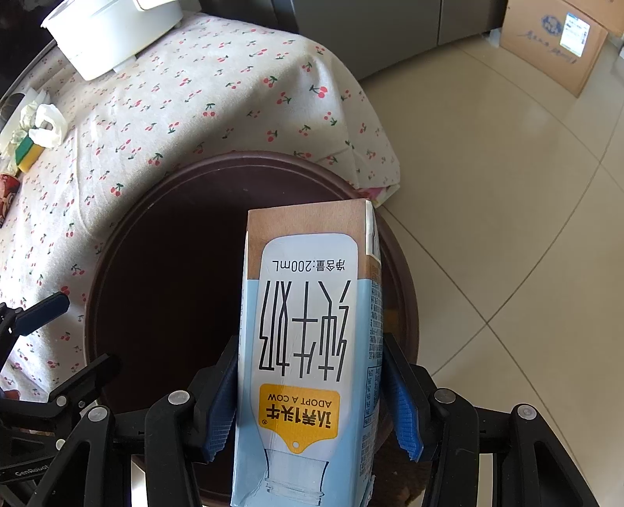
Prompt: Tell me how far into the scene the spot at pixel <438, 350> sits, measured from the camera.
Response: 35.5 cm

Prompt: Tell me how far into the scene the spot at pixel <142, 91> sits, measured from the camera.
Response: 23.9 cm

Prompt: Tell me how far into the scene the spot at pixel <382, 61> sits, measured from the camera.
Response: 48.9 cm

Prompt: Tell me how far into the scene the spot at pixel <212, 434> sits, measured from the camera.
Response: 6.4 cm

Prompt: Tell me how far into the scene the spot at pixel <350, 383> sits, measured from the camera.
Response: 7.3 cm

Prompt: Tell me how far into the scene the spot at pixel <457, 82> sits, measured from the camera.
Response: 51.6 cm

